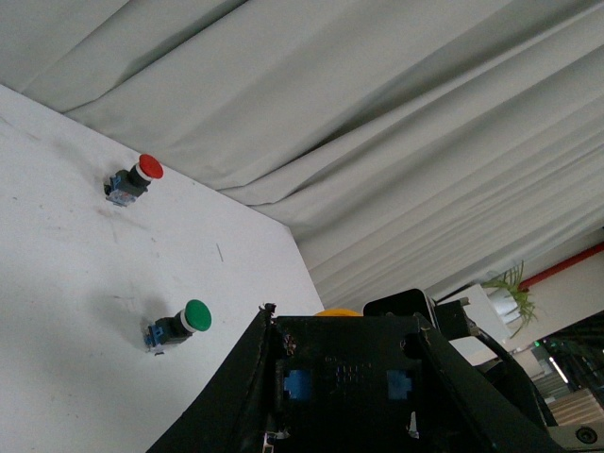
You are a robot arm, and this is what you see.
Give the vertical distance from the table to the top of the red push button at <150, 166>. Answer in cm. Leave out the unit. 7.4
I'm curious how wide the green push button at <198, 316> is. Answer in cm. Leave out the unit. 3.6
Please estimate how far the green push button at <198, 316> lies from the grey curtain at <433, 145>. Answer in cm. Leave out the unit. 70.0
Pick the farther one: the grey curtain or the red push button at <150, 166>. grey curtain
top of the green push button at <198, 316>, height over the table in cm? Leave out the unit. 7.4
